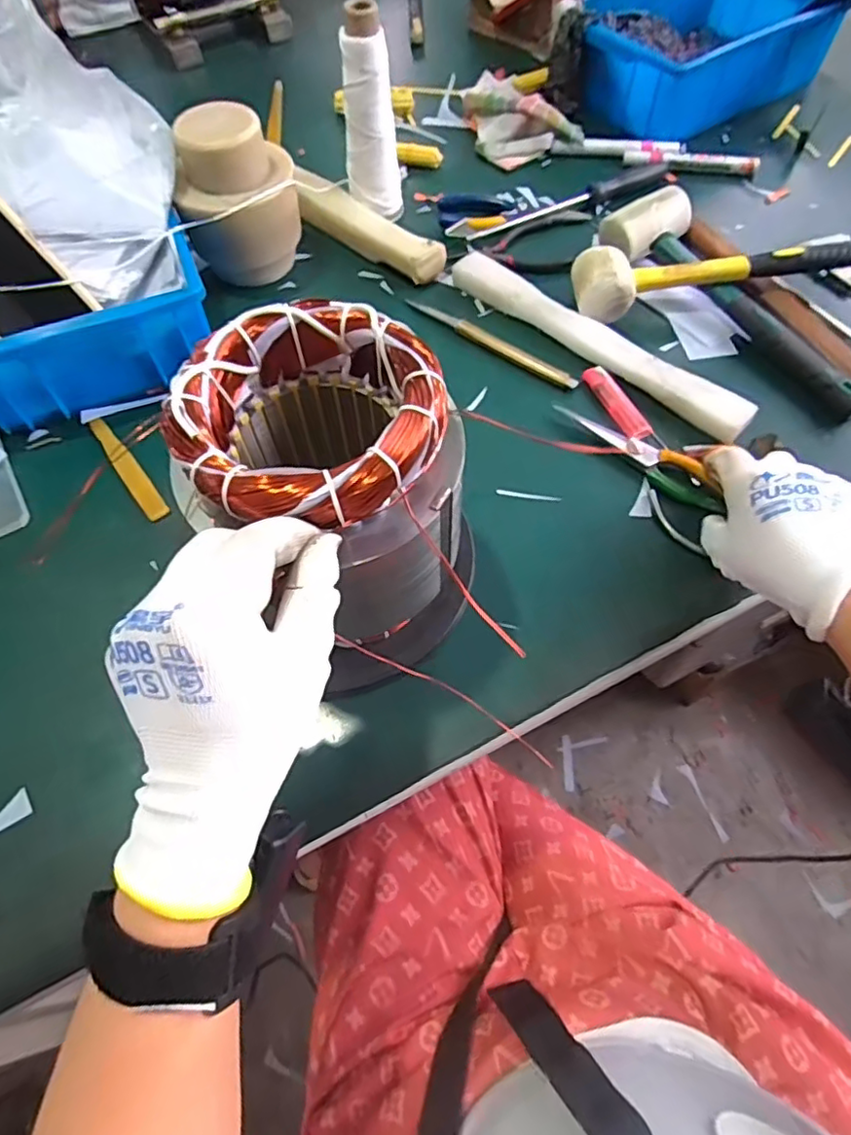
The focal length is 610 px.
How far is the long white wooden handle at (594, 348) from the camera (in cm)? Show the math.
Edge pixels: (456, 263), (745, 429)
Physical size across the view ~ 29.0 cm
Size in the image = sqrt((745 - 456)**2 + (429 - 263)**2) = 333 px
Depth = focal length * physical size / size in the image = 610 * 29.0 / 333 = 53.1 cm
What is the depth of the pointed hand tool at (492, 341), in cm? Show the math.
Edge pixels: (408, 300), (576, 388)
Physical size across the view ~ 16.8 cm
Size in the image = sqrt((576 - 408)**2 + (388 - 300)**2) = 190 px
Depth = focal length * physical size / size in the image = 610 * 16.8 / 190 = 53.9 cm
